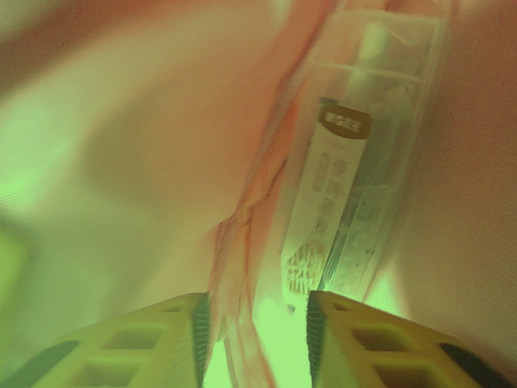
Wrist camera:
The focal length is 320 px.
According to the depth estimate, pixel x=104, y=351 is 2.4 inches from the camera.
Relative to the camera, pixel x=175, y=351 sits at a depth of 2.6 inches.
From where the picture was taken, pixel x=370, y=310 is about 3.0 inches away.
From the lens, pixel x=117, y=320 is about 2.9 inches away.
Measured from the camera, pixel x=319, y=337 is 3.3 inches away.
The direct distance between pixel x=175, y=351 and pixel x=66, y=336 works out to 0.9 inches.
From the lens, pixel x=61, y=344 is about 2.5 inches away.
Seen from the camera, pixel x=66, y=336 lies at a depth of 2.6 inches.
